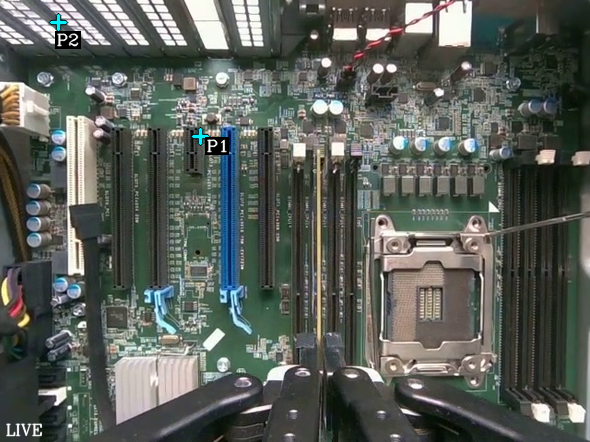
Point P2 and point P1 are 8.2 centimetres apart.
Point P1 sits 20.1 centimetres from the camera.
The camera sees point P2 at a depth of 17.1 centimetres.
